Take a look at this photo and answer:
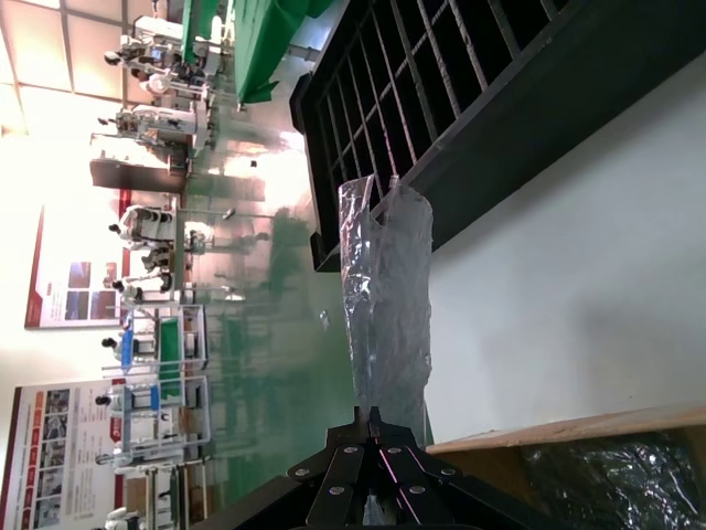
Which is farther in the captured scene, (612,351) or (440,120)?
(440,120)

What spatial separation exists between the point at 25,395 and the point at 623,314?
7.17 meters

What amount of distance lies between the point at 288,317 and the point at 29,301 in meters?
4.69

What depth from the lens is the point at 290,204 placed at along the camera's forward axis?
355.8cm

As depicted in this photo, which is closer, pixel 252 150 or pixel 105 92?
pixel 252 150

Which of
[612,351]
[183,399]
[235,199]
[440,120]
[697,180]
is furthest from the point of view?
[183,399]

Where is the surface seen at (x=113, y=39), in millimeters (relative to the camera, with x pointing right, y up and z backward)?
(-3091, 2914, -5581)

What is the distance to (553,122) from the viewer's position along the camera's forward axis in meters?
0.40

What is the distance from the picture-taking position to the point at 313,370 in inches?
122.35

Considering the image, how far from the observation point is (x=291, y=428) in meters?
3.42

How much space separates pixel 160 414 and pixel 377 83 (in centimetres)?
616.1

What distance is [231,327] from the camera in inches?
206.38

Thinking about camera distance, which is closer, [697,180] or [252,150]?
[697,180]

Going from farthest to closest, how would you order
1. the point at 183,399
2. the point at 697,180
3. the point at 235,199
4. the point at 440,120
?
the point at 183,399
the point at 235,199
the point at 440,120
the point at 697,180

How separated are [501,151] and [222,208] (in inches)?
214.22

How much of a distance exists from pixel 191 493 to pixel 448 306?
19.712 ft

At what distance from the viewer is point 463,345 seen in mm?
581

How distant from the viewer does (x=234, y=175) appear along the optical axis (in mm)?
5050

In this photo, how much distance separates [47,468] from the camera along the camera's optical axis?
17.984 feet

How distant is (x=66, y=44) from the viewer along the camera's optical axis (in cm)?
555.8

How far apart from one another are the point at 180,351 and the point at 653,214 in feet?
20.30

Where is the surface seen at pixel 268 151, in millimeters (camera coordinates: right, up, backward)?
(-756, 1028, -4010)

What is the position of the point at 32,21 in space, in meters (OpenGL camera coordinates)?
(-3.905, 2.965, -5.271)
